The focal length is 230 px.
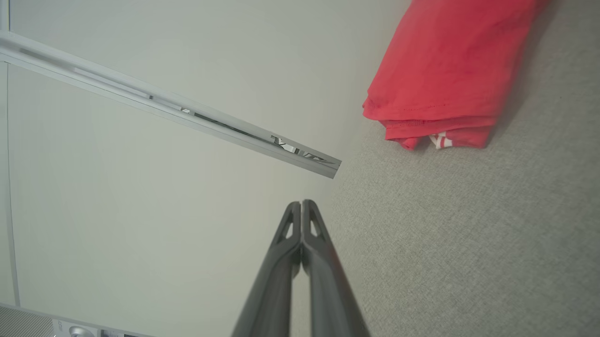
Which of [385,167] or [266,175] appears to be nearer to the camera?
[385,167]

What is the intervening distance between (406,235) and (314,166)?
1.876 ft

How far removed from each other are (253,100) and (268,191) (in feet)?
0.968

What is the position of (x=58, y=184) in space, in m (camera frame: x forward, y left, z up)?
(0.657, 0.713, 0.006)

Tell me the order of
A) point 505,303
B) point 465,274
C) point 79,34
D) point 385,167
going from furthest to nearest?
point 79,34
point 385,167
point 465,274
point 505,303

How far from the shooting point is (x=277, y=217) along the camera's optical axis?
82.1cm

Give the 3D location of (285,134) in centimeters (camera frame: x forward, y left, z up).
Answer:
(73.7, 4.6, 16.7)

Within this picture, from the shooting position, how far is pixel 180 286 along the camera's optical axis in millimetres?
877

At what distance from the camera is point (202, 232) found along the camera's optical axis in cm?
81.6

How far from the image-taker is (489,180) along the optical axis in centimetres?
16.6

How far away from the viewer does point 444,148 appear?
0.213 meters

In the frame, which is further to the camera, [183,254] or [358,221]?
[183,254]

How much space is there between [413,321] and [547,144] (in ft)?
0.508

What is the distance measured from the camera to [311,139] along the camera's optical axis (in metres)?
0.749

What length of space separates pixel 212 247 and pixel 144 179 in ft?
1.049

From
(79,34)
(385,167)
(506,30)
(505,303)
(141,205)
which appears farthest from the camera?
(141,205)

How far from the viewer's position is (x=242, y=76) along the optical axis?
0.668m

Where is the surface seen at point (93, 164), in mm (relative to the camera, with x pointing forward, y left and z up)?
(694, 635, 70)

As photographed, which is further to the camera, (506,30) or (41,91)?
(41,91)

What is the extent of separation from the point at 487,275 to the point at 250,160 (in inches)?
26.98

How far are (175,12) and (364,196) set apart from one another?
27.40 inches

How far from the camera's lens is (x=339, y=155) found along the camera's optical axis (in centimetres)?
76.1

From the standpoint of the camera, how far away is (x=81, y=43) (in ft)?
1.926
